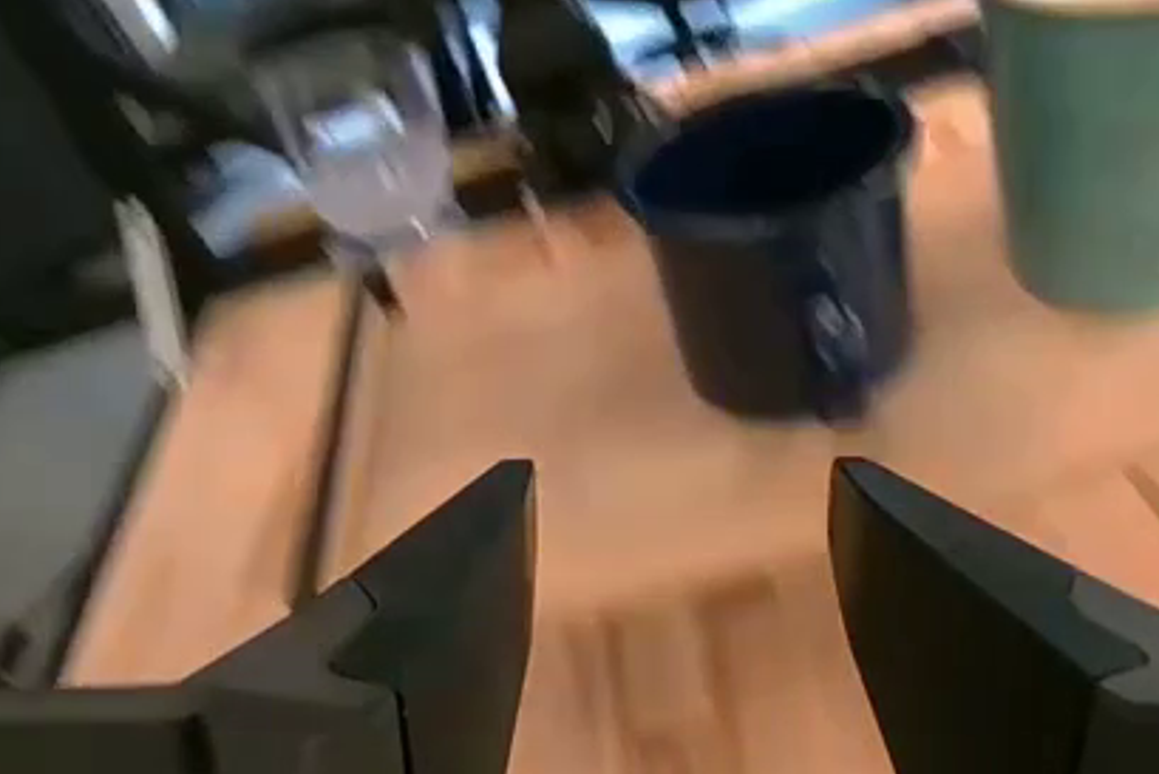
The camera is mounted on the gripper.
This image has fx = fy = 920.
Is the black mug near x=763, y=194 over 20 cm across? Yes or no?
no
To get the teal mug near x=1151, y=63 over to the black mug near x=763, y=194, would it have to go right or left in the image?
left
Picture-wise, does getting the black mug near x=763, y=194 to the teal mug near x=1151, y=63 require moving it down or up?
up
